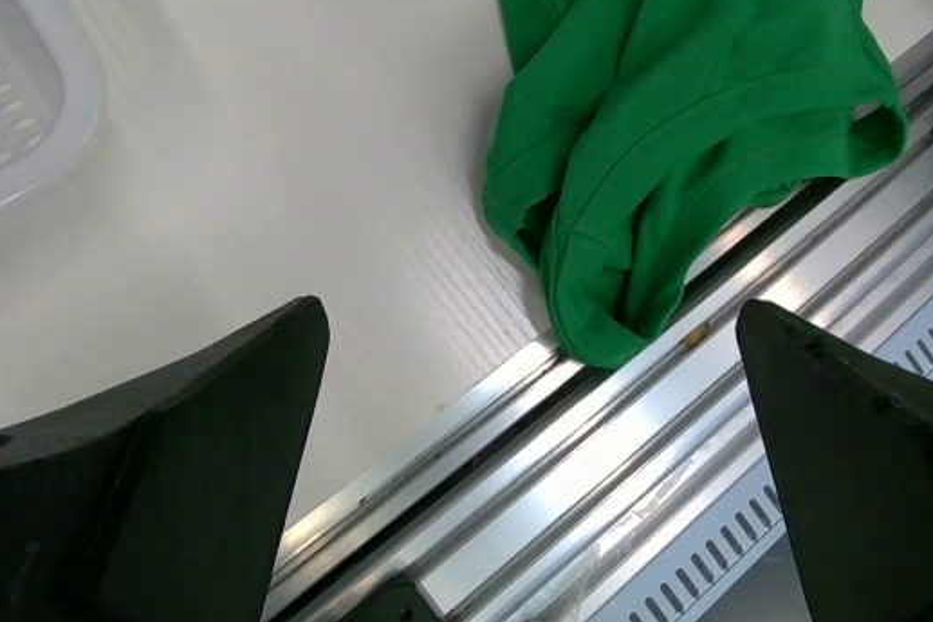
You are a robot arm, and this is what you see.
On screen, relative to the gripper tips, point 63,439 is lower.
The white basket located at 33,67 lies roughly 0.308 metres from the fingertips.
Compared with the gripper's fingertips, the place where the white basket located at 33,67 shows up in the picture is higher.
